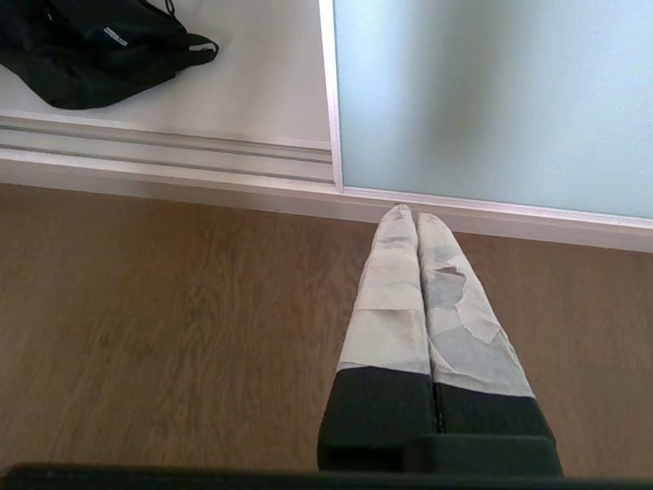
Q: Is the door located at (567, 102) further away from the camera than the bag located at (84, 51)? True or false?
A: false
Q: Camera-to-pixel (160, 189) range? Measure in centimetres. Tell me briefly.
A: Roughly 82.7 cm from the viewpoint.
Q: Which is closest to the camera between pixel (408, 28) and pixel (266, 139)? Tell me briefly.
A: Looks like pixel (408, 28).
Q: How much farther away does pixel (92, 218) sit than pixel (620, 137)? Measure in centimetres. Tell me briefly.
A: by 32.4 cm
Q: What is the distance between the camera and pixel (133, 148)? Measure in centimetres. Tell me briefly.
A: About 81.6 cm.
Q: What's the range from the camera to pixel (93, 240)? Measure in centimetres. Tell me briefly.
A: Somewhere near 82.4 cm.
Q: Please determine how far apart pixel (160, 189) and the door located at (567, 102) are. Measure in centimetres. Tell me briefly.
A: 67.6 cm or so.
